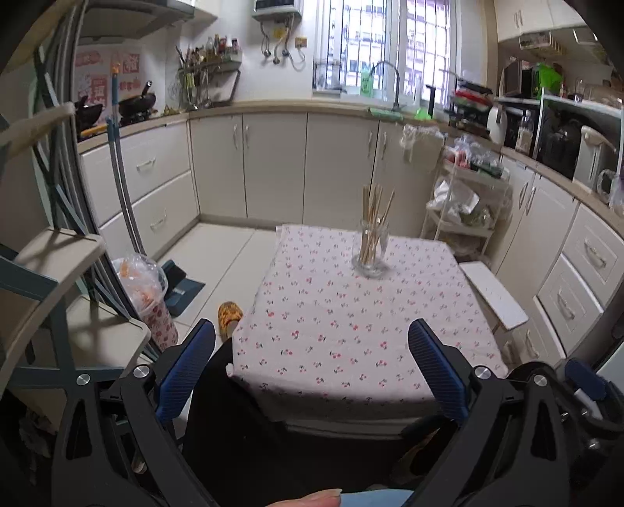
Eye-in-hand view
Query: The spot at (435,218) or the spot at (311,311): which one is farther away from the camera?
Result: spot at (435,218)
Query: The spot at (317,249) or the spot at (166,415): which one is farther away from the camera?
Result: spot at (317,249)
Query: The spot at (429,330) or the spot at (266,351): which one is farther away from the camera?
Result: spot at (266,351)
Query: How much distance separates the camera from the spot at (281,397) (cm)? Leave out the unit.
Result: 33.5
